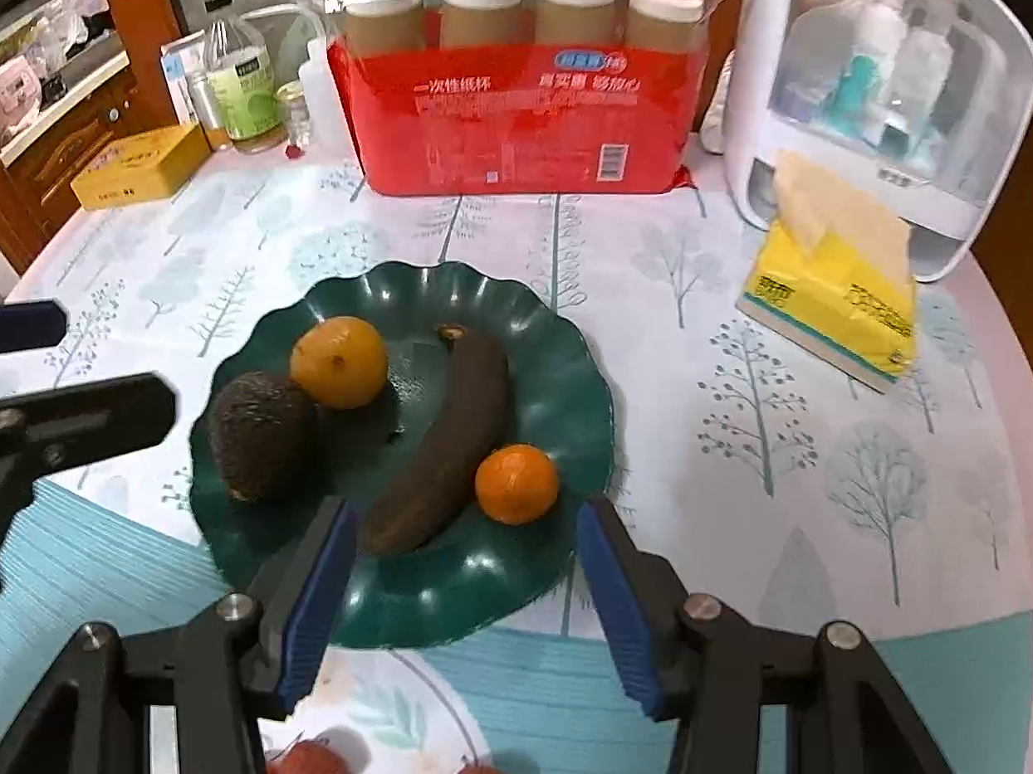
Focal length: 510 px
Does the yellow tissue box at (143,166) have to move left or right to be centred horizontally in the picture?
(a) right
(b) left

a

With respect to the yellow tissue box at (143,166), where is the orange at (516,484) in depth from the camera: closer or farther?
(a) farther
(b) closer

b

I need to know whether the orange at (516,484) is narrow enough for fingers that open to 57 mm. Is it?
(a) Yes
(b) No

a

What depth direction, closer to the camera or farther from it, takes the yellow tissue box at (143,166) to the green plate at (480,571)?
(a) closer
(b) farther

a

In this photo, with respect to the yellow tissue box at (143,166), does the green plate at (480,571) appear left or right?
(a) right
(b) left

a

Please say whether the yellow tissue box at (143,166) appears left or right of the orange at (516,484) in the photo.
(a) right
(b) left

b

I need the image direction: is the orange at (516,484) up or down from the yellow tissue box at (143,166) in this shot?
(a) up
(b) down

b

